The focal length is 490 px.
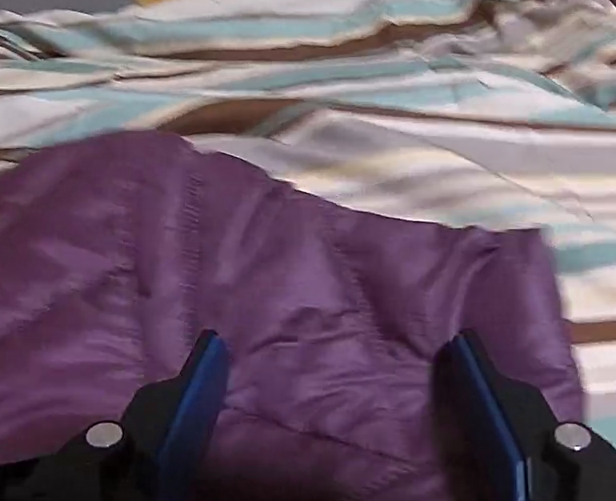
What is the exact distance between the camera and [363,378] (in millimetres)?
119

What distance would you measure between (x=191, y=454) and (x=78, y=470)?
0.03 m

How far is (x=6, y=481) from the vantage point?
2.76 inches

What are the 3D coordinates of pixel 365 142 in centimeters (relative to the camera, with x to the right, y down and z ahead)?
(4.2, -8.0, 36.0)

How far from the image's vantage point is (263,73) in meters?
0.63

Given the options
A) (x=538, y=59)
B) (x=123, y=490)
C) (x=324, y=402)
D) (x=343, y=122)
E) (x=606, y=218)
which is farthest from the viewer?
(x=538, y=59)

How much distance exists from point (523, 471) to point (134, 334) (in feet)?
0.34

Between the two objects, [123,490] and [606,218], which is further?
[606,218]

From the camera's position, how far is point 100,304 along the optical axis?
13.8cm

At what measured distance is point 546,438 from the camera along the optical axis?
0.07 m

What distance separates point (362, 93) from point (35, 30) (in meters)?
0.66

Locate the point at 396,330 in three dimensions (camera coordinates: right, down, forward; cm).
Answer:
(2.2, 2.0, 12.2)

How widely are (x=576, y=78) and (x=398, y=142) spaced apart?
46.9 cm

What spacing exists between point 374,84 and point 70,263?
1.505 feet

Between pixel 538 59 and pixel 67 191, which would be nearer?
pixel 67 191

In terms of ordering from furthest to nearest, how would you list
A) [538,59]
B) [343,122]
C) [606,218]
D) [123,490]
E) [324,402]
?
[538,59], [343,122], [606,218], [324,402], [123,490]

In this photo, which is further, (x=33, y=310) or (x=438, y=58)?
(x=438, y=58)

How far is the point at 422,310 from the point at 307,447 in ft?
0.14

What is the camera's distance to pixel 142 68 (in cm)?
70.2

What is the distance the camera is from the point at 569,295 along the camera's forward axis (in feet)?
0.91

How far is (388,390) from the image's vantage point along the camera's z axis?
117mm

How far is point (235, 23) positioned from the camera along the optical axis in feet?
2.62

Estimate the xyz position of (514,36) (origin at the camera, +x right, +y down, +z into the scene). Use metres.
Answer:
(0.348, -0.360, 0.728)
